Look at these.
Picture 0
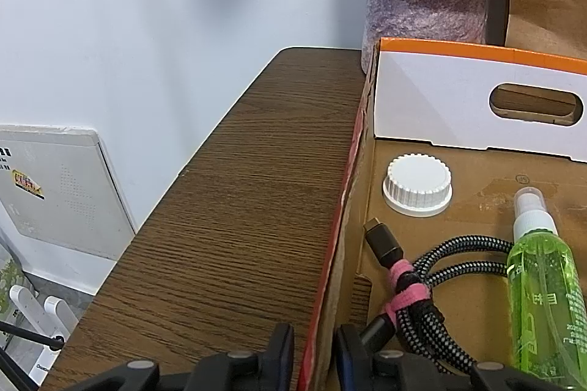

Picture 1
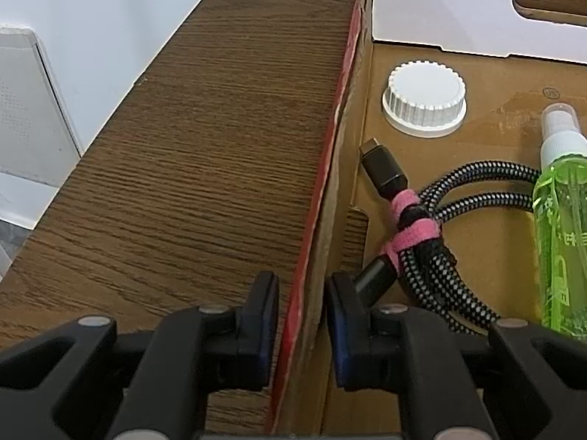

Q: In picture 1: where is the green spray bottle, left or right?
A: Right.
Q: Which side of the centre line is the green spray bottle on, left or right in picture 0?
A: Right.
